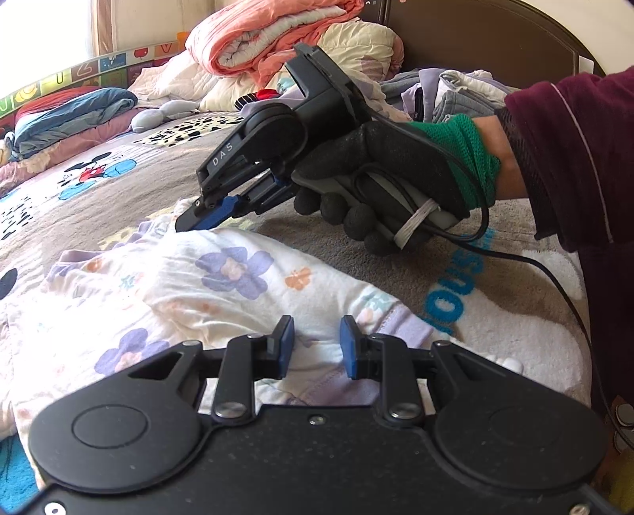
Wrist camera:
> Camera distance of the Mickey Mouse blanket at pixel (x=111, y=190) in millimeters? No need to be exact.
Roughly 383 millimeters
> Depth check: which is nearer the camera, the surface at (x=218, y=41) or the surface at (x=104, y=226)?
The surface at (x=104, y=226)
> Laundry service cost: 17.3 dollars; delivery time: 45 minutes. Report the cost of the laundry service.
The laundry service costs 17.3 dollars.
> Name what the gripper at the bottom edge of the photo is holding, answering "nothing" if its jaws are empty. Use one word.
Nothing
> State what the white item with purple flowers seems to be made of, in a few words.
Soft fabric
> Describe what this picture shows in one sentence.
A gloved hand holds a black handheld gripper device with a cable over a bed covered with a cartoon-print blanket, a floral cloth and piles of folded fabric, while another black gripper with open jaws is in the foreground.
